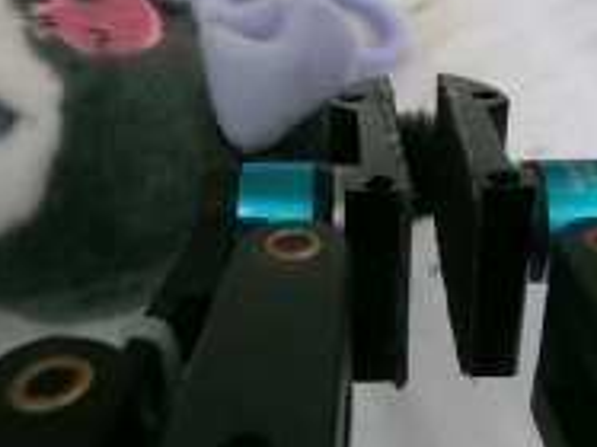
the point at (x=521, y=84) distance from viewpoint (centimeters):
15.6
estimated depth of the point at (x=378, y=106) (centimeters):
10.6
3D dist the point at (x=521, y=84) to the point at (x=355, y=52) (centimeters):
5.0
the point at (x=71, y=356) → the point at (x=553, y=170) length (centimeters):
6.1
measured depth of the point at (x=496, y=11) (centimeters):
16.3
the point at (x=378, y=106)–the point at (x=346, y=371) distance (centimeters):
5.2
